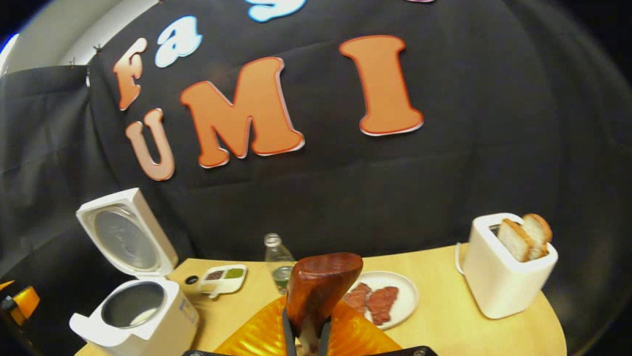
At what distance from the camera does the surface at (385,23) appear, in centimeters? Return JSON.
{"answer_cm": 46.1}
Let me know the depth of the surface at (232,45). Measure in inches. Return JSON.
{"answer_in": 21.5}
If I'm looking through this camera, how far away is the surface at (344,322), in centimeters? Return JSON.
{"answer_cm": 9.6}
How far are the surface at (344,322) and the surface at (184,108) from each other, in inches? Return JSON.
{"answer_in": 30.5}
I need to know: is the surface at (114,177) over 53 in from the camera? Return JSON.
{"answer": false}
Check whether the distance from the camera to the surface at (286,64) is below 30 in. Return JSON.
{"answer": true}
